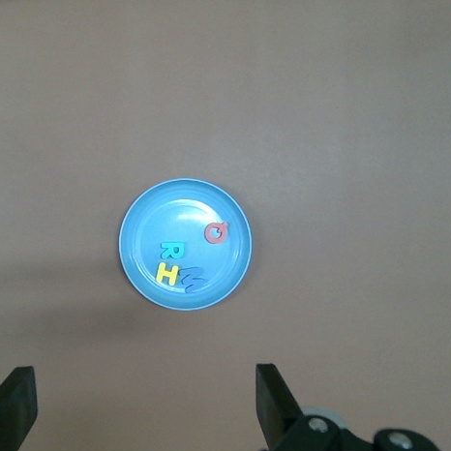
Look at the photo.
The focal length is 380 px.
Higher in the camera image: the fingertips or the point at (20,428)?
The fingertips.
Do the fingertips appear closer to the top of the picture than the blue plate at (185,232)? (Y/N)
N.
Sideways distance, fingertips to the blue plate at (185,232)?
36mm to the right.
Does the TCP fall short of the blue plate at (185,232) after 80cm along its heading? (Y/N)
N.
